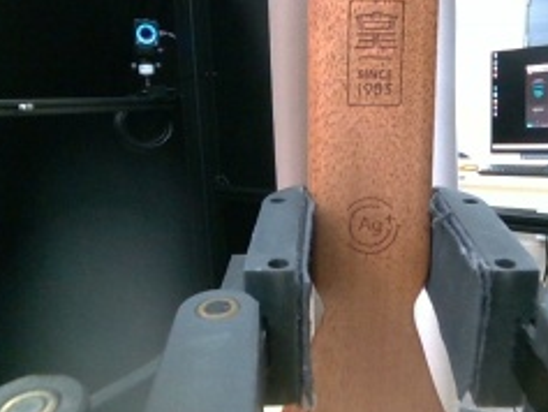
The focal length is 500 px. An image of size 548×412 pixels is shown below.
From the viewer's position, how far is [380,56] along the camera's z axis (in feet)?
0.293

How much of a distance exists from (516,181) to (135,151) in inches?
43.35

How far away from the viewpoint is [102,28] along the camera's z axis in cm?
137.7

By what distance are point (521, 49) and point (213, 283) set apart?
1.239m

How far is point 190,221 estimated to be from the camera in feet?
5.233

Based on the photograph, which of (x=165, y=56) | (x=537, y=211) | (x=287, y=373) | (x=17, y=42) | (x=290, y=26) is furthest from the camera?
(x=165, y=56)

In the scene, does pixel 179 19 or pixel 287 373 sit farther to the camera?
pixel 179 19

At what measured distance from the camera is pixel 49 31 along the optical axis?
127.4 centimetres

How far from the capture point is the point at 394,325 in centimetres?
9.4

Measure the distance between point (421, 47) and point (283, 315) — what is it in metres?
0.053

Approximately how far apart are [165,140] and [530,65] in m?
1.183

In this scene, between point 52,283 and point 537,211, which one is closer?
point 537,211

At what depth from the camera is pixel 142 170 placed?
151.5 centimetres

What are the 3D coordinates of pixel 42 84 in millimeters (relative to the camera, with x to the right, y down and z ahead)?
(-555, -295, 1270)

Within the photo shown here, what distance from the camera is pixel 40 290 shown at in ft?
4.368

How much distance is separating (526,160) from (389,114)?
1.737 metres

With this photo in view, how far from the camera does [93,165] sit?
140.2cm

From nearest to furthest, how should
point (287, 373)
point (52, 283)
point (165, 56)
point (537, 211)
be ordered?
1. point (287, 373)
2. point (537, 211)
3. point (52, 283)
4. point (165, 56)

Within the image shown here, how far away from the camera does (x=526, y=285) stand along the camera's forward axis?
0.069 m

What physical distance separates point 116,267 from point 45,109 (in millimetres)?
479

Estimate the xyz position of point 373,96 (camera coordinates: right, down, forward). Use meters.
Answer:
(0.018, -0.020, 0.090)

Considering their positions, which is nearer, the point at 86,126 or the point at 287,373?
the point at 287,373

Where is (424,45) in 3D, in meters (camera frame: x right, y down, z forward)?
(0.027, -0.029, 0.088)
